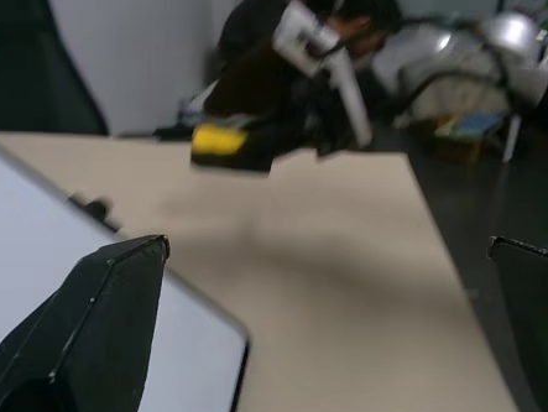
How far away does point (299, 139) sit from the point where this was shot (inches)? Just the number.
15.2
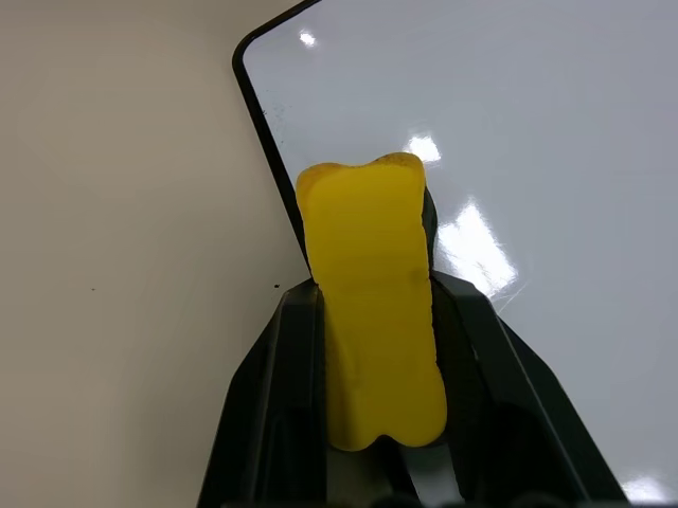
How far away does point (434, 436) sit from the point where this was shot (inches)? Just the number.
3.1
